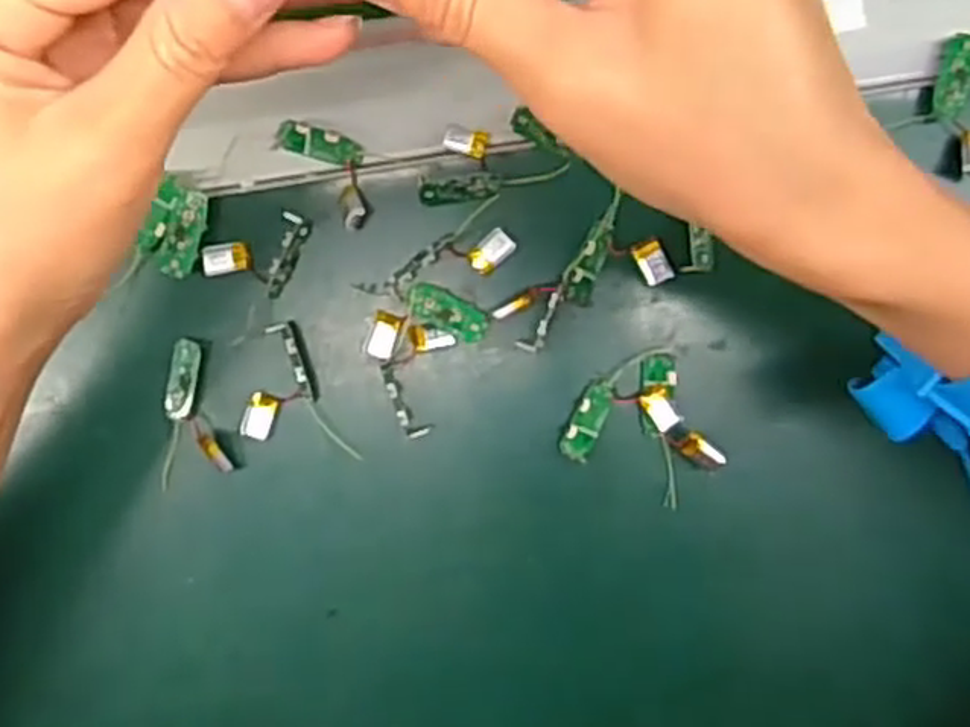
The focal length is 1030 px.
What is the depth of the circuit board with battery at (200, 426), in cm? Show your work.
Endpoints: (185, 337), (222, 472)
Real span ≈ 4.8 cm
Span in pixels = √((222 − 185)² + (472 − 337)²) = 140 px
Depth = focal length × real span / span in pixels = 1030 × 4.8 / 140 = 35.3 cm
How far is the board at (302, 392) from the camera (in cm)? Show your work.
Endpoints: (265, 328), (361, 460)
Real span ≈ 5.6 cm
Span in pixels = √((361 − 265)² + (460 − 328)²) = 163 px
Depth = focal length × real span / span in pixels = 1030 × 5.6 / 163 = 35.4 cm
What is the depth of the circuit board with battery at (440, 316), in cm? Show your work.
Endpoints: (400, 296), (488, 328)
Real span ≈ 3.2 cm
Span in pixels = √((488 − 400)² + (328 − 296)²) = 94 px
Depth = focal length × real span / span in pixels = 1030 × 3.2 / 94 = 35.1 cm
